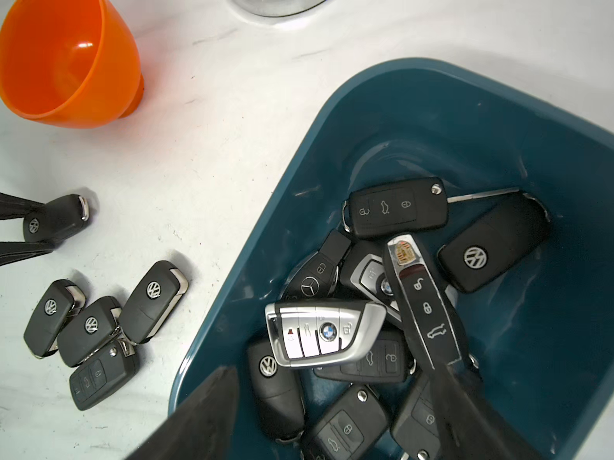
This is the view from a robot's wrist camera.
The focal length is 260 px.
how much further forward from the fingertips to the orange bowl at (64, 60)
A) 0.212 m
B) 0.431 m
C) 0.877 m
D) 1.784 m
A
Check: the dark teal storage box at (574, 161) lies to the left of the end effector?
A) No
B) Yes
A
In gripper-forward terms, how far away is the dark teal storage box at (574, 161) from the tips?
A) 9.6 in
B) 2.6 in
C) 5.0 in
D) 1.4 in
B
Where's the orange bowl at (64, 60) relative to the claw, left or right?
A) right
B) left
B
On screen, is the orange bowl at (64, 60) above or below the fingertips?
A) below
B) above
B
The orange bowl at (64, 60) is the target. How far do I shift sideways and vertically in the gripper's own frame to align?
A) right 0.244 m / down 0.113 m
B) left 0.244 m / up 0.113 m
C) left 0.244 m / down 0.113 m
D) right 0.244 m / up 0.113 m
B
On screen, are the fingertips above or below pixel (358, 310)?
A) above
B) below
B
